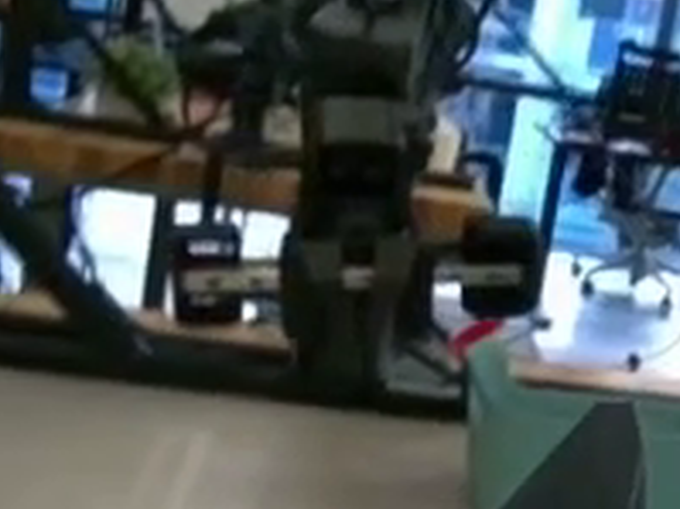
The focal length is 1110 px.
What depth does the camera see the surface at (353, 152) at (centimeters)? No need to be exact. 58
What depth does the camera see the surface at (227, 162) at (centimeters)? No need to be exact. 175
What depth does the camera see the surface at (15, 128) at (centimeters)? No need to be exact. 182
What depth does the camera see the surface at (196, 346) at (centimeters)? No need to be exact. 79
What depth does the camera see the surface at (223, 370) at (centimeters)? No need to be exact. 76
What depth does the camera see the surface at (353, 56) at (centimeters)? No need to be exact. 60
